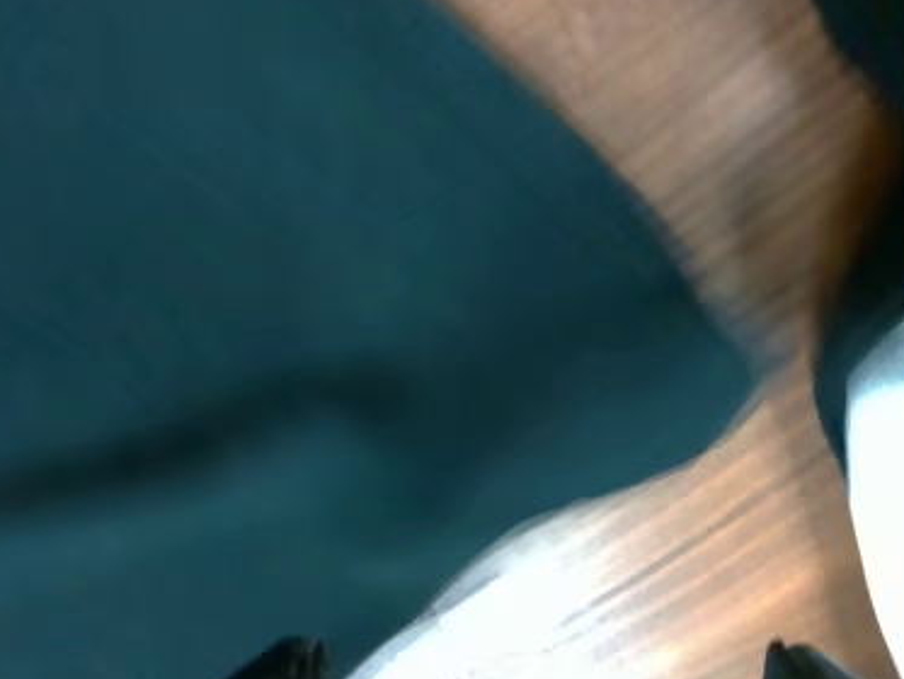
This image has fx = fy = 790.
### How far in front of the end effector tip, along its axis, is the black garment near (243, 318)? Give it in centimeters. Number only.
8.9

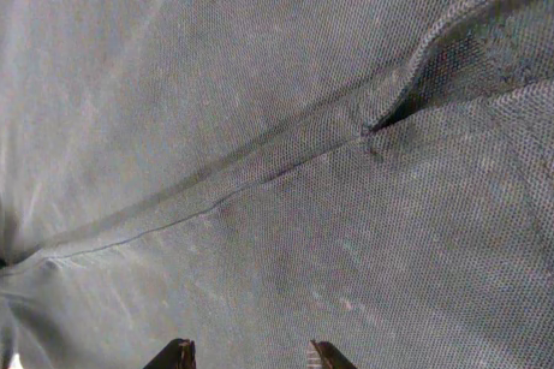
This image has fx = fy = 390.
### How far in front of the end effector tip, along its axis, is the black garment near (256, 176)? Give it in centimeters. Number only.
6.7

